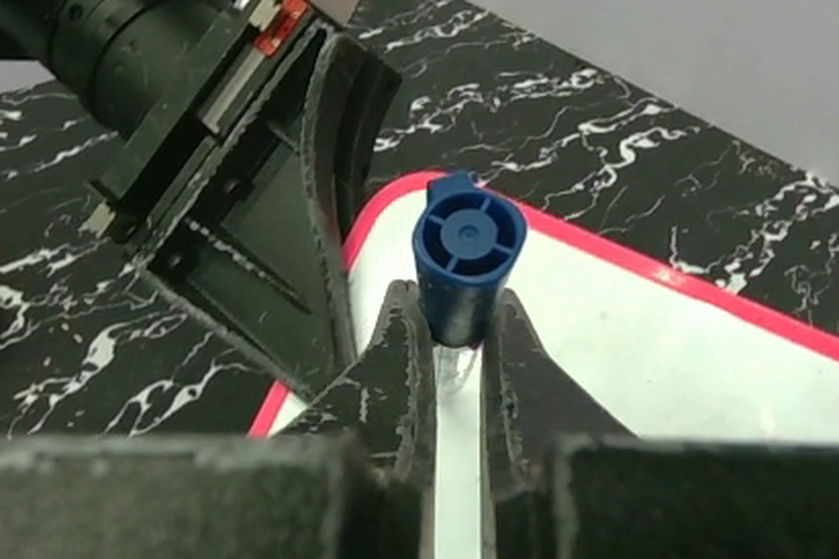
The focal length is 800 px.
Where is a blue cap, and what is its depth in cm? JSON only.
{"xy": [468, 239], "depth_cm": 9.1}
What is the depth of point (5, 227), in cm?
52.6
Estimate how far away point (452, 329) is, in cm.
11.2
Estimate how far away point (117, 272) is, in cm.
50.3
